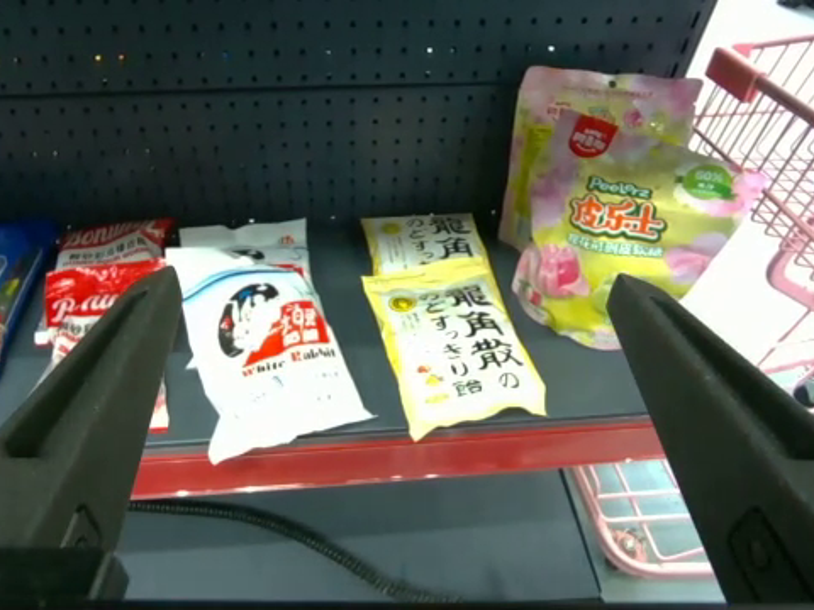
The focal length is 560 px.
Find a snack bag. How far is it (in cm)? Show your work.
Position in the image: (641, 204)
Edges: (595, 346), (664, 142)
Apparent size = √((664 − 595)² + (346 − 142)²) = 215 px
Real size ≈ 18.7 cm
Distance from the camera = focal length × real size ÷ apparent size = 560 × 18.7 ÷ 215 = 48.7 cm
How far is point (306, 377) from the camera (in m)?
0.457
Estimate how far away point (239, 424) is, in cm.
44.1
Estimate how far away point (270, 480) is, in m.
0.466
